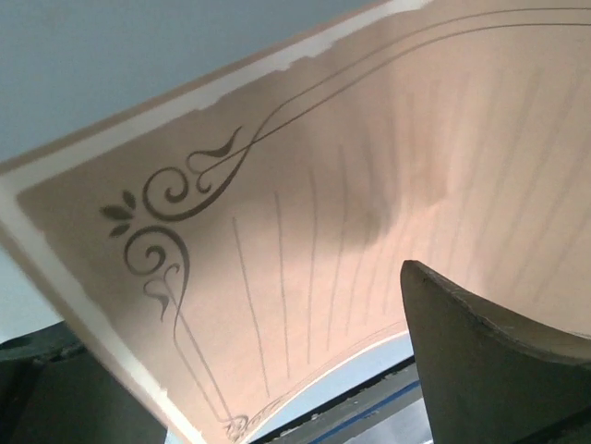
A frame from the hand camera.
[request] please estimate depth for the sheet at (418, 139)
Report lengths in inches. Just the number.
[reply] 5.8
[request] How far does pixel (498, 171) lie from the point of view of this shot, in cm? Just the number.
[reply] 16.4
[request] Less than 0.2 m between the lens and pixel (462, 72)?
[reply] yes
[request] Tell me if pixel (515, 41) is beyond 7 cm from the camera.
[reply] yes
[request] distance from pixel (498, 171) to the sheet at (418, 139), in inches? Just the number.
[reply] 1.7
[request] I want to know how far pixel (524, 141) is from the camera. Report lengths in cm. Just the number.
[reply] 15.3
